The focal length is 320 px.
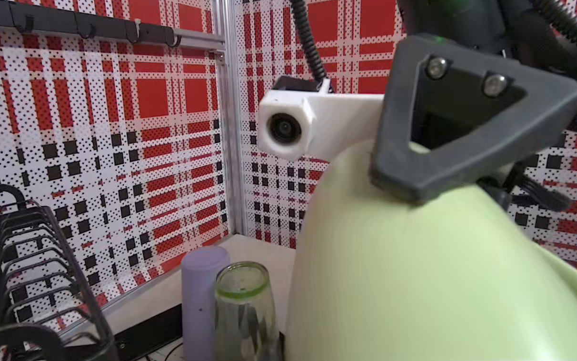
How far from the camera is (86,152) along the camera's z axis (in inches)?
22.16

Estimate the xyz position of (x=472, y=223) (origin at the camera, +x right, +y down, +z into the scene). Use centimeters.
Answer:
(4.8, 1.1, 8.4)

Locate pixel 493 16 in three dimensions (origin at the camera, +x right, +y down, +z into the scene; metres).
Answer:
(0.125, -0.093, 0.194)

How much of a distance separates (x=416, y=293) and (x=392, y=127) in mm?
51

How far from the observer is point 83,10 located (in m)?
0.516

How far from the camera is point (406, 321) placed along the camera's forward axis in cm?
6.5

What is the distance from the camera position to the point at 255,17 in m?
0.739

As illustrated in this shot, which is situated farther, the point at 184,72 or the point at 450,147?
the point at 184,72

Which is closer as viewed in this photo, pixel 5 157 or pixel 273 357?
pixel 273 357

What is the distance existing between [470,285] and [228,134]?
810 mm

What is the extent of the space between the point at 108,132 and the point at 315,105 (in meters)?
0.532

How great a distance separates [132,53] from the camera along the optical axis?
1.962 feet

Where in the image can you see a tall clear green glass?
(241, 318)

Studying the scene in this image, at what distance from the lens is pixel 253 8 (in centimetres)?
73.7

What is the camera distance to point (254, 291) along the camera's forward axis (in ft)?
1.130

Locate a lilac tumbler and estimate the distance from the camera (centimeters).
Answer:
(200, 295), 40.7 centimeters

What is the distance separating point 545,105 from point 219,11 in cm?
77.6

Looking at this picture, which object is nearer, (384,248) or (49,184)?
(384,248)

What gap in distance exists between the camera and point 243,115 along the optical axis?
823mm
